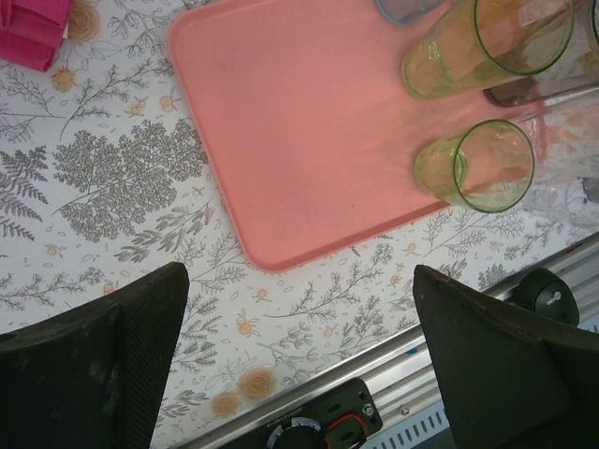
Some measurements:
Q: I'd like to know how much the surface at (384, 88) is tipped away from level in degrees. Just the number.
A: 0
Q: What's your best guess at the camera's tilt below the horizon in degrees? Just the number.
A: 78
